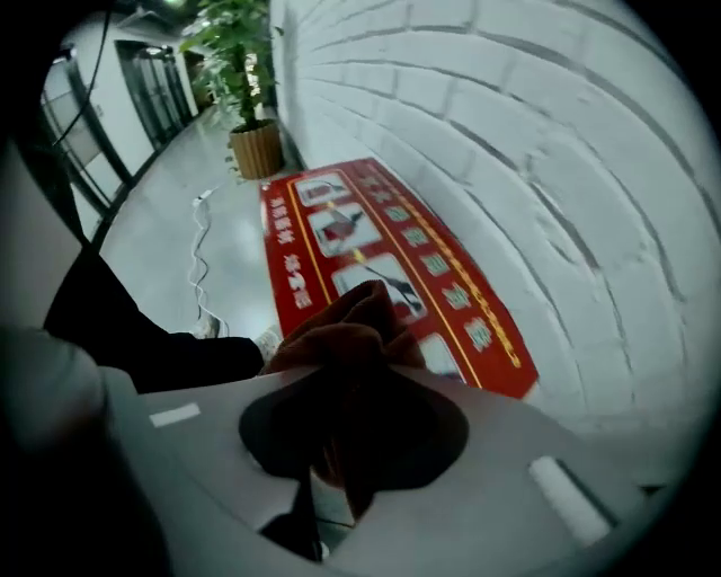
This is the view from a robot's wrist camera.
Checking: how far is the spot at pixel (385, 178) from my camera right now?

Relative to the camera, the spot at pixel (385, 178) sits at a depth of 207 mm.

is the red instruction panel at (337, 224) closer than 70 mm to the camera

No.

